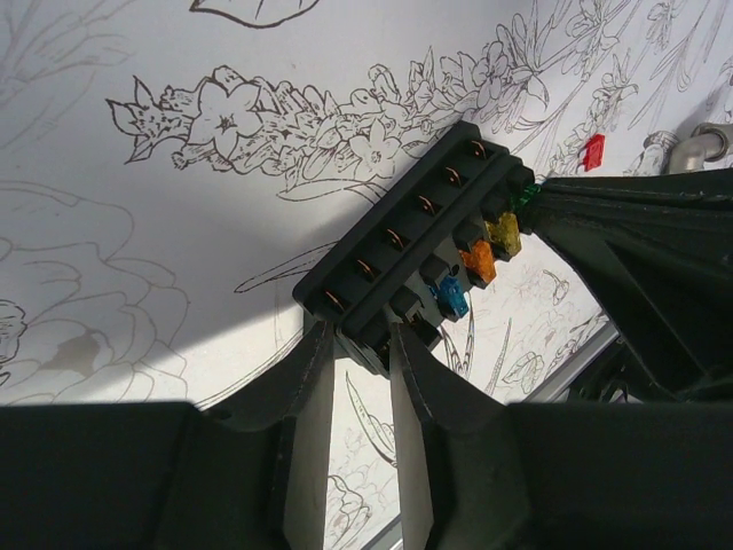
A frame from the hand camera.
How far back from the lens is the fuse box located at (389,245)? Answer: about 157 mm
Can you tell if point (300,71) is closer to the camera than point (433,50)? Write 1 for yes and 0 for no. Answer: 1
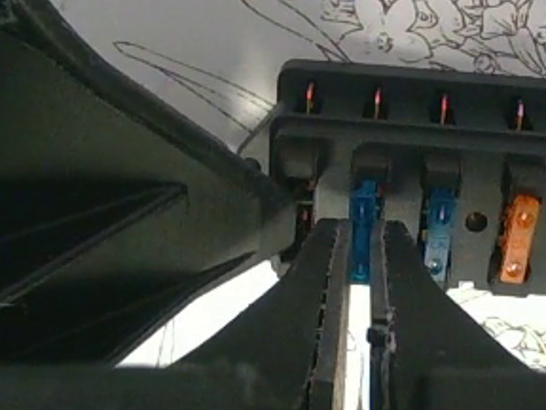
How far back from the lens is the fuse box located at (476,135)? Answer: about 154 mm
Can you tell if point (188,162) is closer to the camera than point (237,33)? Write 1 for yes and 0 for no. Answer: 1
